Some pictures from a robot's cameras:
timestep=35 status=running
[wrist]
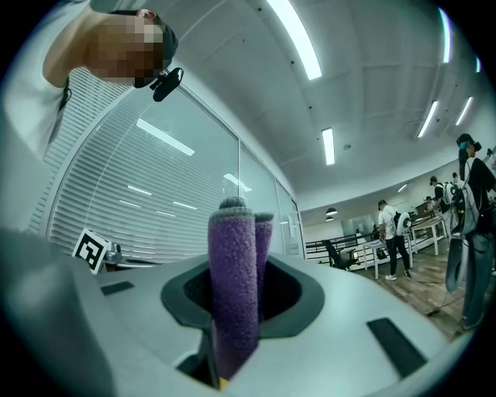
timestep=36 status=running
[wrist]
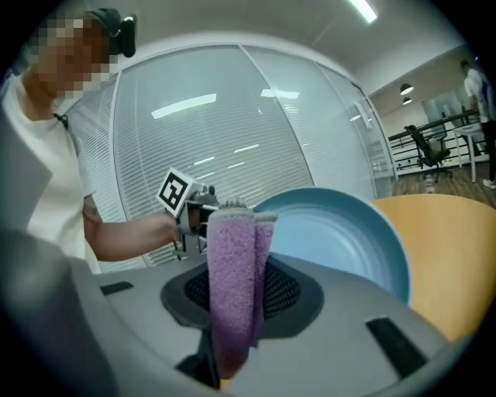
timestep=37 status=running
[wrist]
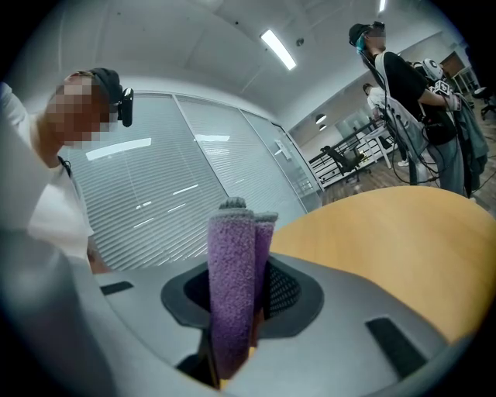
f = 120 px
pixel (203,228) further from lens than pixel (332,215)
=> Yep
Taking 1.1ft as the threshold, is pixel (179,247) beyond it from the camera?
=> Yep
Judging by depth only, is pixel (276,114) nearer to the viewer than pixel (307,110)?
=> Nope
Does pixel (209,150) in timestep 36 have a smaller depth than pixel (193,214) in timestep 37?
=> Yep
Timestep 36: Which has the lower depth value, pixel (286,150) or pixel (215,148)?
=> pixel (215,148)
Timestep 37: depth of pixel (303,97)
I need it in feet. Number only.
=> 8
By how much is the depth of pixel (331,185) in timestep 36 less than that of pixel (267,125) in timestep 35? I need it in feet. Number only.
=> 6
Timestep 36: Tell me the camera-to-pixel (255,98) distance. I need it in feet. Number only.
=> 2
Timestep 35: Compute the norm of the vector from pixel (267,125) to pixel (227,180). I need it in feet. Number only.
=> 7
